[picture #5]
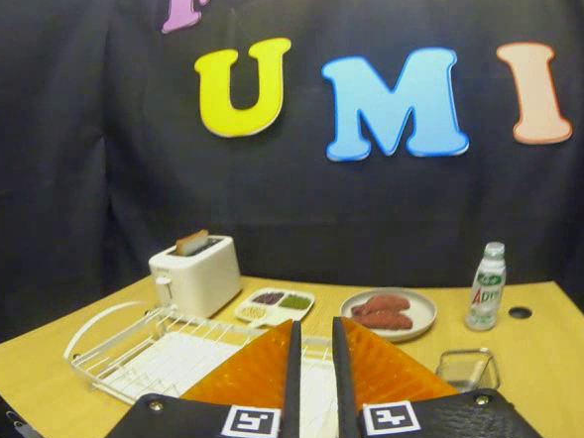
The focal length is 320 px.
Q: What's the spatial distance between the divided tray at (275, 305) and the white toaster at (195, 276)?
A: 19.5 cm
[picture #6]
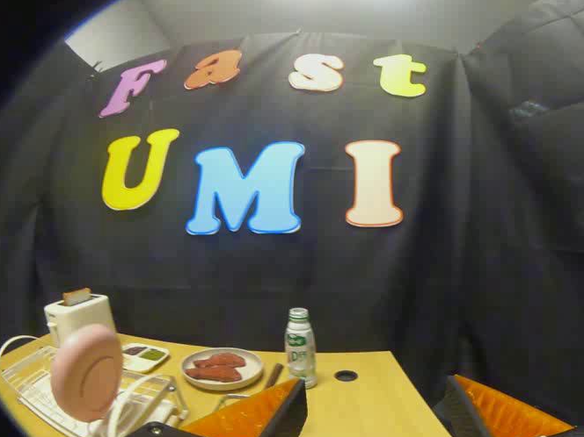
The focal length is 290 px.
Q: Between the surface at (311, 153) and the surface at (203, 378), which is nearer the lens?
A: The surface at (203, 378)
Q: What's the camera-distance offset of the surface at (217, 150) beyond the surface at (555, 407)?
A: 60.9 cm
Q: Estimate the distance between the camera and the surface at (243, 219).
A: 84.1 cm
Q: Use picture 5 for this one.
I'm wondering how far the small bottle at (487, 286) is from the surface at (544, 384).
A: 24.0 cm
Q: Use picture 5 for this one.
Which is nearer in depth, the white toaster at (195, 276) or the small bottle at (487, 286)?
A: The small bottle
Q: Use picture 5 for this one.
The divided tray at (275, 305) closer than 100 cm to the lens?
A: Yes
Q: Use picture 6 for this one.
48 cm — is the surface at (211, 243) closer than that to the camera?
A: No
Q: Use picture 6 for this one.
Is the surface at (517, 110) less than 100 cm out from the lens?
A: Yes
